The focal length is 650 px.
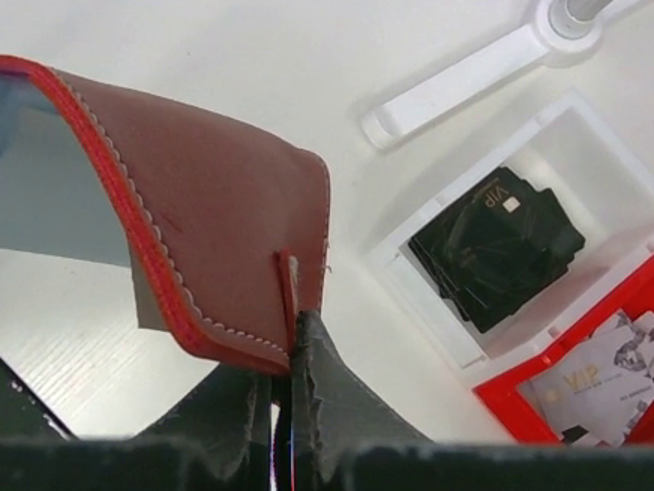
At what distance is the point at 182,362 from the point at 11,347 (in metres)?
0.127

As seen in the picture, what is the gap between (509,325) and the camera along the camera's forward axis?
1.568 feet

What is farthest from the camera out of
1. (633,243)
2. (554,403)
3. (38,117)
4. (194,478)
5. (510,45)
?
(510,45)

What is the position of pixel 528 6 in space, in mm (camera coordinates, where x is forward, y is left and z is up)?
(542, -165, 196)

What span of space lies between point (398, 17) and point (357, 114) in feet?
0.295

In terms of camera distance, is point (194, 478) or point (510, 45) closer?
point (194, 478)

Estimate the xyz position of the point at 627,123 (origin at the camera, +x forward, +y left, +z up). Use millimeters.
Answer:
(535, -241, 98)

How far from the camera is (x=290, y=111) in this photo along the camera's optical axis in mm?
511

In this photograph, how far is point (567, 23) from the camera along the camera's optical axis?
503 millimetres

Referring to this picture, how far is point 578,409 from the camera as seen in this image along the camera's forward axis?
48.3 cm

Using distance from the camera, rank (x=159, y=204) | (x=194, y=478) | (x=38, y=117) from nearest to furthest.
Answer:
(x=194, y=478) < (x=159, y=204) < (x=38, y=117)

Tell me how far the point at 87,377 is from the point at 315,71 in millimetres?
294

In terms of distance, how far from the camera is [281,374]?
0.333 feet

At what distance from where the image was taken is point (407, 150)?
514 millimetres

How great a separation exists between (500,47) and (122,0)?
0.303 m

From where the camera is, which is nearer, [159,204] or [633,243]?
[159,204]

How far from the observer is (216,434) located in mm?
79

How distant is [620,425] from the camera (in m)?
0.485

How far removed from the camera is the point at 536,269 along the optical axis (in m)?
0.495

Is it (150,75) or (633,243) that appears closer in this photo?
(633,243)

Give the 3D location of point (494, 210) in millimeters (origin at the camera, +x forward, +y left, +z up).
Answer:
(497, -125, 26)

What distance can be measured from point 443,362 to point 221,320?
0.421m

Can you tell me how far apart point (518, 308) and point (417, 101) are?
0.570 ft
